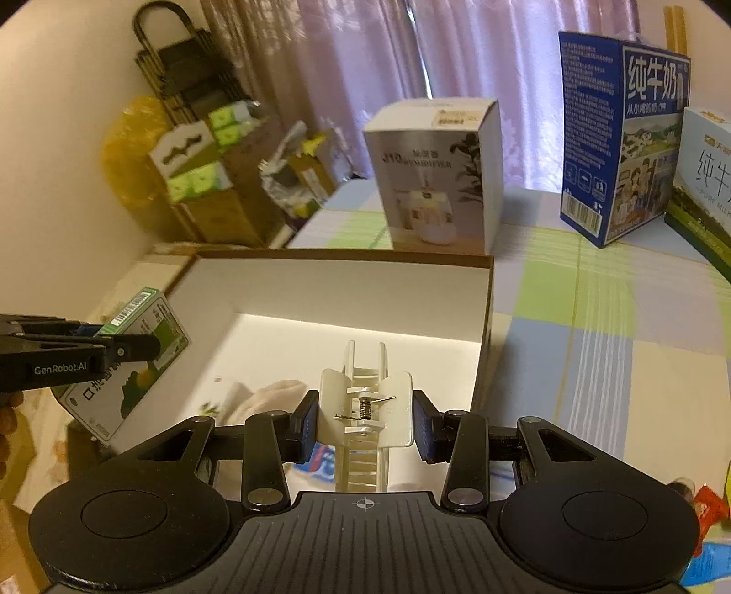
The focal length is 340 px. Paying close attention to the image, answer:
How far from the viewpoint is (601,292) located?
32.8 cm

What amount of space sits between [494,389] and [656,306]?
0.766ft

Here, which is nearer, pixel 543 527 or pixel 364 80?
pixel 543 527

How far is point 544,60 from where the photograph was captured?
2.722 ft

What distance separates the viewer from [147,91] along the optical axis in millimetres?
1076

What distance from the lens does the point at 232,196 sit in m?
0.978

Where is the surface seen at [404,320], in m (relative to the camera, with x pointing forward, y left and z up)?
(0.341, -0.039, -0.005)

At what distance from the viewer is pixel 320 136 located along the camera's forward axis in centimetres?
97.5

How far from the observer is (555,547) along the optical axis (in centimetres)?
4.0

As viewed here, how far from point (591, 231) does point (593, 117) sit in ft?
0.510

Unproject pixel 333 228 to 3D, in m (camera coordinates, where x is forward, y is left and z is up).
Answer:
(0.535, 0.051, 0.140)

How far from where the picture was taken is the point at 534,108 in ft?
3.299

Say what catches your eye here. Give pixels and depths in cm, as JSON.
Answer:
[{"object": "white clip", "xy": [366, 402], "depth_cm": 12.9}, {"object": "cloth", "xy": [270, 398], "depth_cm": 27.0}]

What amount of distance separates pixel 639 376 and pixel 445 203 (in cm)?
28.0

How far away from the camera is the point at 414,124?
312 mm

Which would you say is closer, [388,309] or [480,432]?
[480,432]

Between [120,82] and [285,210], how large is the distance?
1076 millimetres

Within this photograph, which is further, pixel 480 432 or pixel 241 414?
pixel 241 414
